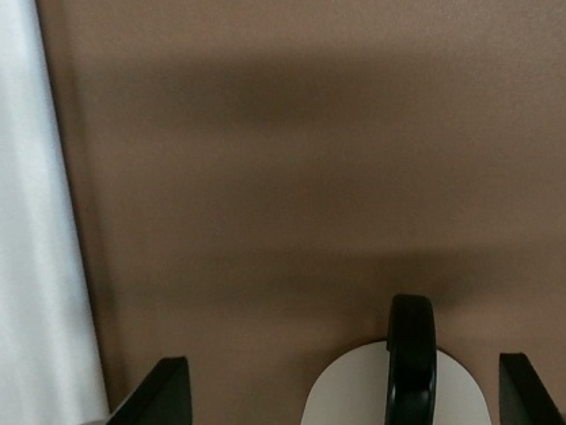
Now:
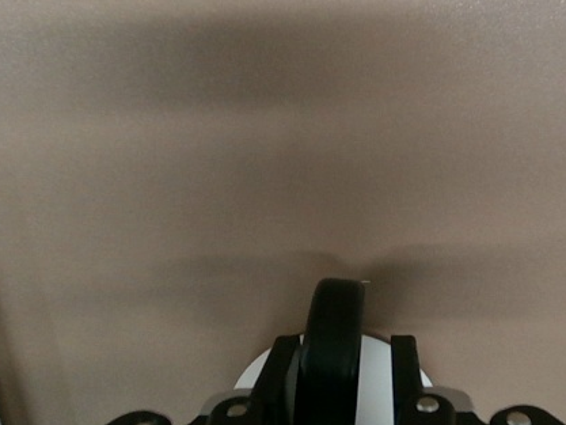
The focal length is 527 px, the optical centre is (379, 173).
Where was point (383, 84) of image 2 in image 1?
[444, 137]
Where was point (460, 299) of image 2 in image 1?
[504, 315]
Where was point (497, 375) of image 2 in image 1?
hidden
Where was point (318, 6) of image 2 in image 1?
[394, 75]
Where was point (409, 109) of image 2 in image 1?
[465, 157]
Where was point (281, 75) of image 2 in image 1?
[362, 128]
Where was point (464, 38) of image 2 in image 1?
[511, 101]
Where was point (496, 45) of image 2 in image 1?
[536, 107]
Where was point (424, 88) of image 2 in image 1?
[477, 141]
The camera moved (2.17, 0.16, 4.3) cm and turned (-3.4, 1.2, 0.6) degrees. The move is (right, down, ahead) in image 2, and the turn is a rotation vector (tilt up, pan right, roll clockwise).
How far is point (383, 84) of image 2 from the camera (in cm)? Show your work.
In image 1: (444, 137)
Lens distortion: small
With the camera's turn undone = (444, 137) rotated by (3.4, -1.2, -0.6) degrees = (433, 105)
Parallax in x = 433 - 383 = 50 px
Pixels from centre = 433 - 379 = 54 px
Depth = (focal length × move right - pixels from centre × move ahead) / parallax = (527 × 2.17 - 54 × 4.3) / 50 = (1143.59 - 232.2) / 50 = 911.39 / 50 = 18.2 cm
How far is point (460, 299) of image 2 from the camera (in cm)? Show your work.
In image 1: (504, 315)
Lens distortion: small
With the camera's turn undone = (504, 315) rotated by (3.4, -1.2, -0.6) degrees = (492, 280)
Parallax in x = 492 - 460 = 32 px
Pixels from centre = 492 - 379 = 113 px
Depth = (focal length × move right - pixels from centre × move ahead) / parallax = (527 × 2.17 - 113 × 4.3) / 32 = (1143.59 - 485.9) / 32 = 657.69 / 32 = 20.6 cm
